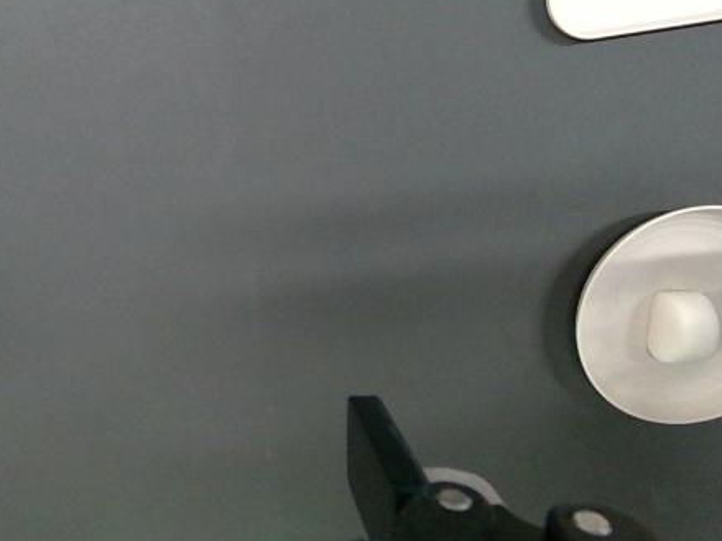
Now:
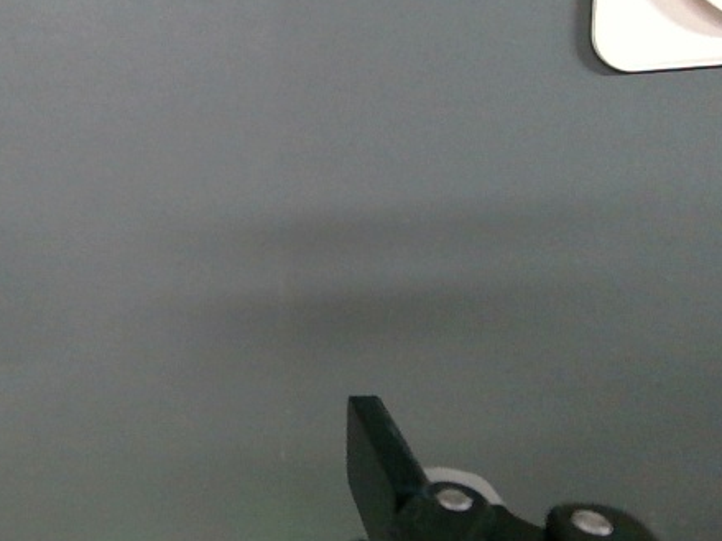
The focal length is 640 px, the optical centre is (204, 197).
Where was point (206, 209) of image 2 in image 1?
[168, 211]
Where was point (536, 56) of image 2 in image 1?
[492, 31]
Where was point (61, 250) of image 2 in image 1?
[27, 263]
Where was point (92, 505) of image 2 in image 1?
[82, 517]
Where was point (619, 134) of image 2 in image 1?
[585, 103]
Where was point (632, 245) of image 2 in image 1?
[609, 217]
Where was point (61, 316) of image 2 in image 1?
[33, 329]
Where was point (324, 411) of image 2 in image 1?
[307, 408]
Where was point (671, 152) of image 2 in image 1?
[641, 118]
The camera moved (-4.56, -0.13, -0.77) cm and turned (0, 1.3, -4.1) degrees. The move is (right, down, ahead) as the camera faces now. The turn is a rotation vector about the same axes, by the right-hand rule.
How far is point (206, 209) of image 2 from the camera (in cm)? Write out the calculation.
Same point in image 1: (168, 211)
Lens distortion: small
With the camera's turn undone = (168, 211) rotated by (0, -1.3, 4.1) degrees = (153, 208)
Shift in x = 153 - 206 = -53 px
Pixels from centre = 153 - 204 = -51 px
Depth = (focal length * move right - pixels from centre * move ahead) / shift = (640 * (-4.56) - (-51) * (-0.77)) / (-53) = (-2918.4 - 39.27) / (-53) = -2957.67 / (-53) = 55.8 cm
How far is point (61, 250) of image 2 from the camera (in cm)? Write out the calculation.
Same point in image 1: (27, 263)
Lens distortion: small
With the camera's turn undone = (27, 263) rotated by (0, -1.3, 4.1) degrees = (7, 250)
Shift in x = 7 - 61 = -54 px
Pixels from centre = 7 - 204 = -197 px
Depth = (focal length * move right - pixels from centre * move ahead) / shift = (640 * (-4.56) - (-197) * (-0.77)) / (-54) = (-2918.4 - 151.69) / (-54) = -3070.09 / (-54) = 56.9 cm
